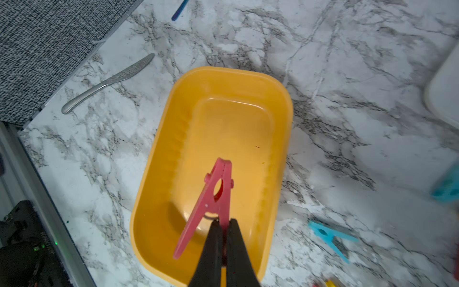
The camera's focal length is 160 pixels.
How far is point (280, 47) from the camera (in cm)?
27.9
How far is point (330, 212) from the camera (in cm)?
21.5
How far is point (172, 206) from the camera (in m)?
0.252
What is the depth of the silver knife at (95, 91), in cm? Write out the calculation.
Actual size ≈ 22.0 cm
Endpoints: (61, 111), (153, 58)
Size in pixels = √((153 − 61)² + (111 − 58)²) = 106 px
Depth = focal length × actual size ÷ size in pixels = 160 × 22.0 ÷ 106 = 33.2 cm
